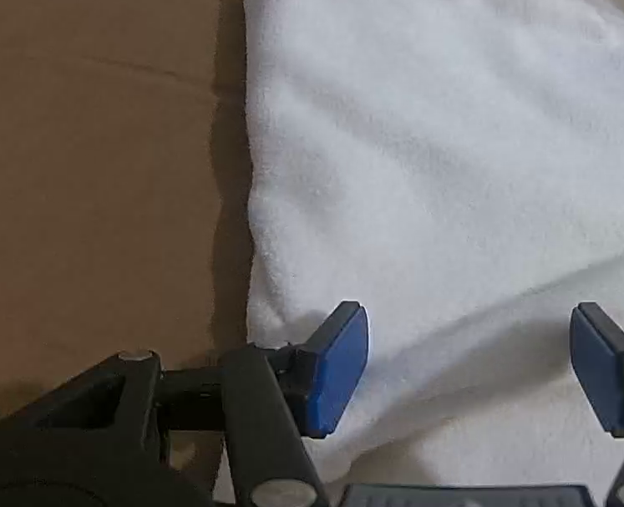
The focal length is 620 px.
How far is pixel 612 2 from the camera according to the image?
0.935 feet

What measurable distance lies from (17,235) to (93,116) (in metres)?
0.07

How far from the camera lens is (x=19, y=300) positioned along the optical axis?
189 millimetres

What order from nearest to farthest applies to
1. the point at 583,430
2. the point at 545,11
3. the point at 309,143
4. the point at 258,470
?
the point at 258,470 → the point at 583,430 → the point at 309,143 → the point at 545,11

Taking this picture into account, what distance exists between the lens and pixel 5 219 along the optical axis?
0.689ft

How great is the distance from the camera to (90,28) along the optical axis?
0.951 feet

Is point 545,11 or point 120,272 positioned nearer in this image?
point 120,272

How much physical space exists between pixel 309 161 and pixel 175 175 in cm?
5.5

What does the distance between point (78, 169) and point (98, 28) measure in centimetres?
10.2

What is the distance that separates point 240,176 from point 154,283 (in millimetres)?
56

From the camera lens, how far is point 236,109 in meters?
0.26

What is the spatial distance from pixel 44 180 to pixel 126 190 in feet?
0.11

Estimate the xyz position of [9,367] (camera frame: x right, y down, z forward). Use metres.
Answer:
(-0.094, 0.035, 0.174)

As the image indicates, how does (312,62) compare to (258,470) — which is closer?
(258,470)

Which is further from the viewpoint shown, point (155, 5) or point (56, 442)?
point (155, 5)

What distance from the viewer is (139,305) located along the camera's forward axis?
193 mm

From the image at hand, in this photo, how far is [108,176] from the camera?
227mm

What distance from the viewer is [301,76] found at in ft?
0.75

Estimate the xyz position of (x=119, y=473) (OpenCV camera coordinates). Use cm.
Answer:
(-2.5, 2.7, 7.2)

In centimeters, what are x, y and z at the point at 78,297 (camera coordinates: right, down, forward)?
(-7.6, 1.5, 19.3)

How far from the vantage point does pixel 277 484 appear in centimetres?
7.2

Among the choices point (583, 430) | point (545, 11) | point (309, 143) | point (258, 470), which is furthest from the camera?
point (545, 11)

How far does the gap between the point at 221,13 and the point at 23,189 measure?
145 mm
